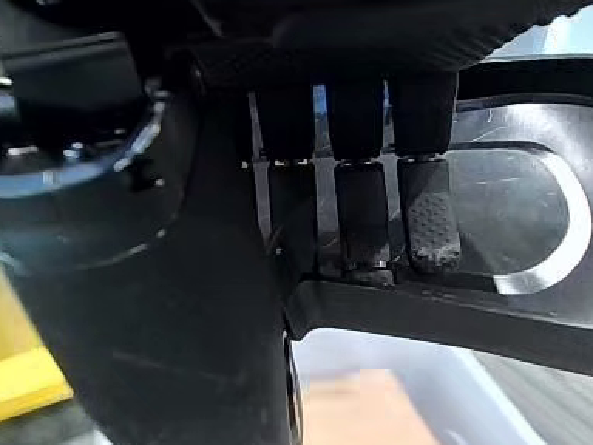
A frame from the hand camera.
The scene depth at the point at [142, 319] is 65 millimeters.
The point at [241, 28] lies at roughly 61 millimeters from the camera.
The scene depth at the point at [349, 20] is 60 millimeters.
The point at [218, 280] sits 69 millimeters from the camera.
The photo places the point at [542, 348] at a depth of 104 millimeters.
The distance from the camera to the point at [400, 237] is 114 millimeters.
